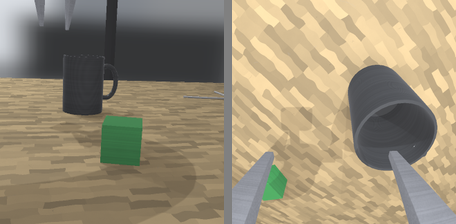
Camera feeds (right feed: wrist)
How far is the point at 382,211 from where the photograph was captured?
430 mm

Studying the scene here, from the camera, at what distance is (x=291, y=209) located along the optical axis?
42.0 cm

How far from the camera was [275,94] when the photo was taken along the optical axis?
0.866 feet

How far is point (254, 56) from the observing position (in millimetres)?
234

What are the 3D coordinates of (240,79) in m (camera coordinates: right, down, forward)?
(-0.160, -0.049, 0.249)

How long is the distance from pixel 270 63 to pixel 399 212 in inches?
18.84

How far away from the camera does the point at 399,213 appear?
0.443m

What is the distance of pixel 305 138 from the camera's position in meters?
0.305

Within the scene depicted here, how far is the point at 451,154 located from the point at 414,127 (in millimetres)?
208

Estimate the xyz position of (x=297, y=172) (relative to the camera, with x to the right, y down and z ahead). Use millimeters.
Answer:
(-91, 122, 346)

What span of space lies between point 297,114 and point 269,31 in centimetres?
13.4

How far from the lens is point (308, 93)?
0.871 feet

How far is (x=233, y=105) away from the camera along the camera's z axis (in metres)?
0.271

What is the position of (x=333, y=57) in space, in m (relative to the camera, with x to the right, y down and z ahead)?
(-0.014, -0.074, 0.241)

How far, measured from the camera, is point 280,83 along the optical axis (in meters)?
0.256
